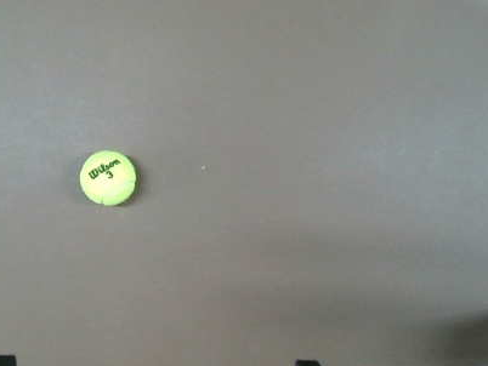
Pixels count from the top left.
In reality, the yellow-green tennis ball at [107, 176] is 6.6 centimeters wide.
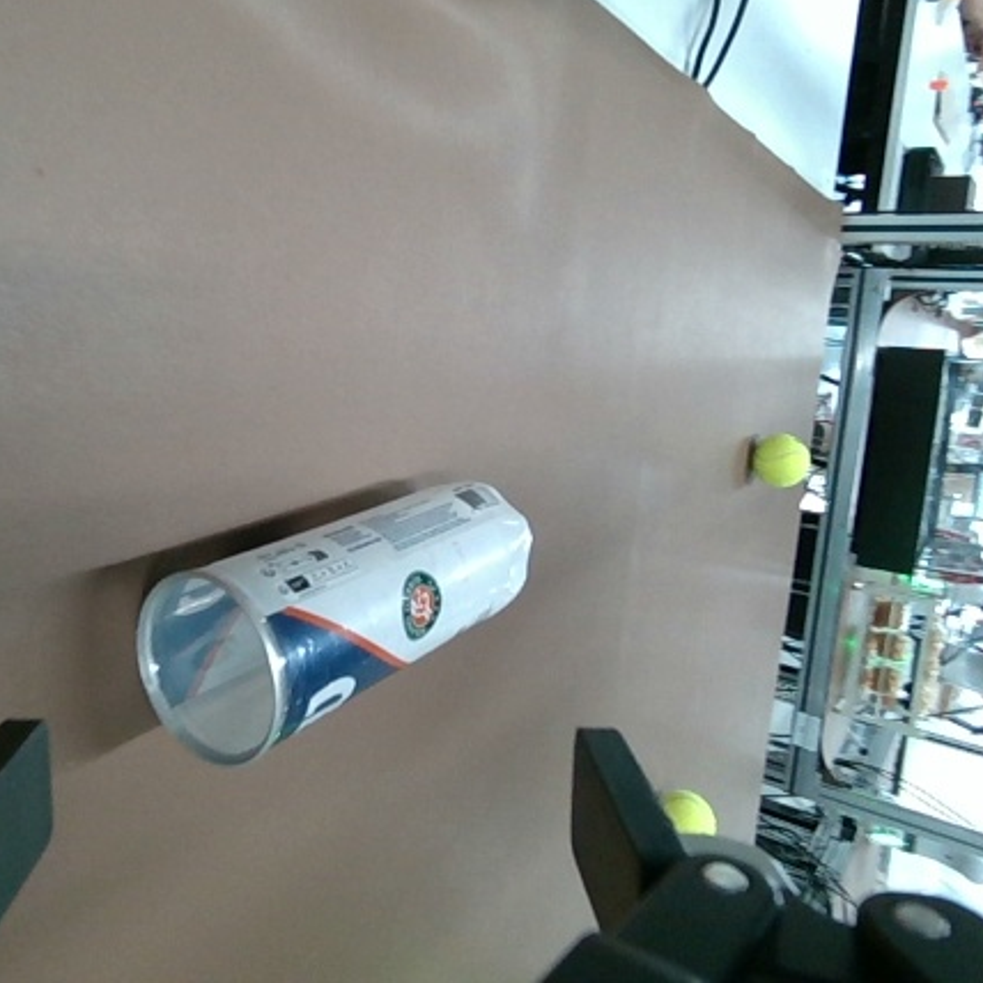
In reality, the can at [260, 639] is 7.1 centimeters wide.
